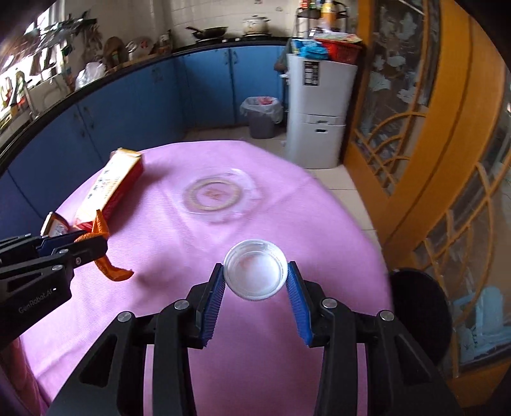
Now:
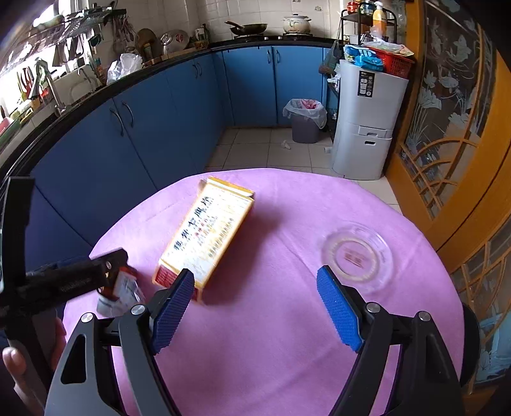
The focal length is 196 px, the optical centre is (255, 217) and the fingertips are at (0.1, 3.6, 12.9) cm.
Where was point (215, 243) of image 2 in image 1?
[108, 190]
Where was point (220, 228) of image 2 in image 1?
[114, 180]
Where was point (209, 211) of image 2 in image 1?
[111, 170]
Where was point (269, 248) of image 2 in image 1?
[148, 193]
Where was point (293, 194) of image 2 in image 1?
[183, 156]
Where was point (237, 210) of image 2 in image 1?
[127, 166]
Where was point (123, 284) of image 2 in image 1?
[55, 229]
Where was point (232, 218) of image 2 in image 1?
[123, 172]
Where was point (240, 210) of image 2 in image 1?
[128, 165]
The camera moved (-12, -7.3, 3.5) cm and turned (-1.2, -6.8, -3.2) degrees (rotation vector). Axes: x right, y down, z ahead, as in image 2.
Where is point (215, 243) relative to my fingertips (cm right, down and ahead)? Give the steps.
Same point in image 1: (108, 190)
Lens distortion: too large to triangulate
Depth ≈ 17.8 cm
Right of the camera = (x − centre x) × depth ÷ focal length = (215 − 255) × 17.8 ÷ 196 = -3.6 cm
Down from the camera = (y − centre y) × depth ÷ focal length = (243 − 217) × 17.8 ÷ 196 = 2.4 cm
Offset = (right, down, depth) − fingertips = (-3.6, 2.4, 17.8) − (0.1, 3.6, 12.9) = (-3.7, -1.2, 4.9) cm
Between the fingers? no
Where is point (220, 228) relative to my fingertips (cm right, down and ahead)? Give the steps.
Same point in image 1: (114, 180)
Lens distortion: too large to triangulate
Depth ≈ 18.4 cm
Right of the camera = (x − centre x) × depth ÷ focal length = (220 − 255) × 18.4 ÷ 196 = -3.3 cm
Down from the camera = (y − centre y) × depth ÷ focal length = (228 − 217) × 18.4 ÷ 196 = 1.0 cm
Offset = (right, down, depth) − fingertips = (-3.3, 1.0, 18.4) − (0.1, 3.6, 12.9) = (-3.4, -2.6, 5.5) cm
Between the fingers? no
